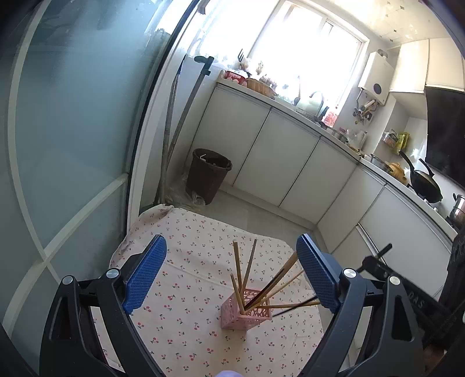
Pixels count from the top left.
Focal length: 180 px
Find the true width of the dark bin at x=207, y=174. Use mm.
213 mm
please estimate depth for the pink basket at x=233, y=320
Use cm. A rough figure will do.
29 cm
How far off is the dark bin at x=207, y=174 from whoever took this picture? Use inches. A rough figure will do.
41 in
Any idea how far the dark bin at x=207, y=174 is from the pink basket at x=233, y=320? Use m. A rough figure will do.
0.83 m
